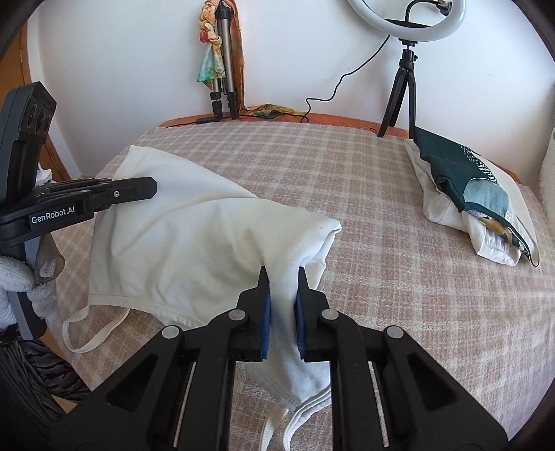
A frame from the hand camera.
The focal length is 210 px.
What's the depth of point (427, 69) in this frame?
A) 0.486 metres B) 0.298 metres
B
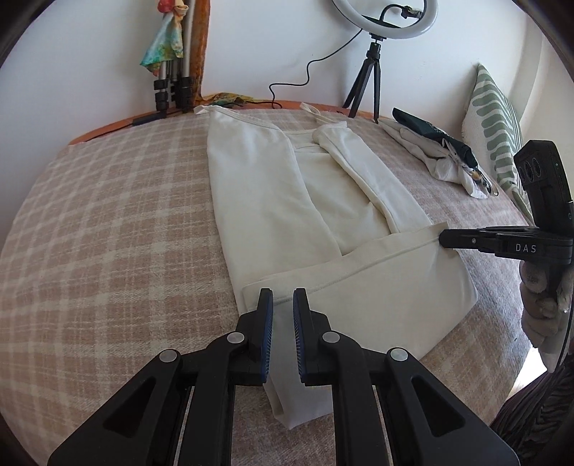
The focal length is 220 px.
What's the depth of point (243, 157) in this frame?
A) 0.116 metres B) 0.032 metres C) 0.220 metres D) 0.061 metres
C
